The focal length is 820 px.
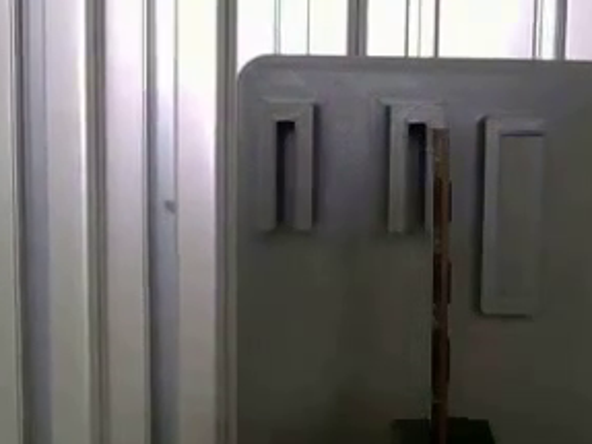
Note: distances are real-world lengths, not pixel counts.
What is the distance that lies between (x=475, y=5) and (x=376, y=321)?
0.101 metres

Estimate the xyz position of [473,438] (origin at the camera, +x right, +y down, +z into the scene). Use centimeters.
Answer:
(3.3, 3.9, 14.8)

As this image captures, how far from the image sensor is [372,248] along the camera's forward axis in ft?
0.804

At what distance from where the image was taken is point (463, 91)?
9.36 inches

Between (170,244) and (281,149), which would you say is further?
(170,244)

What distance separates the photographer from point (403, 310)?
247mm

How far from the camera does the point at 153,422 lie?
265 millimetres

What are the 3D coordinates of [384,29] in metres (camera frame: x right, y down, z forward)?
(0.027, -0.059, 0.246)

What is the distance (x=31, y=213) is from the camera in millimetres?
260

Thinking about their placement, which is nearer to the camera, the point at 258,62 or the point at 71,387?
the point at 258,62

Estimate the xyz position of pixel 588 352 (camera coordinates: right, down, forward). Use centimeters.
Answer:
(9.1, 4.0, 24.6)

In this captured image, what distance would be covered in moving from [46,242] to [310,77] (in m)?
0.097

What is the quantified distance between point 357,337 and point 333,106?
0.070m

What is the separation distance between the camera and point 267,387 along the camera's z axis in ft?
0.829

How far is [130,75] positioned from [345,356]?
0.353 ft

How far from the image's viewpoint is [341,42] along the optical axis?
0.809 ft

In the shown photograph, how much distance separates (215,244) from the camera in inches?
10.09

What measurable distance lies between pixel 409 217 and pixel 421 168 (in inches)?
0.59

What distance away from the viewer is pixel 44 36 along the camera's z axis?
9.96 inches

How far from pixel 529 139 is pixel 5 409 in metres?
0.182
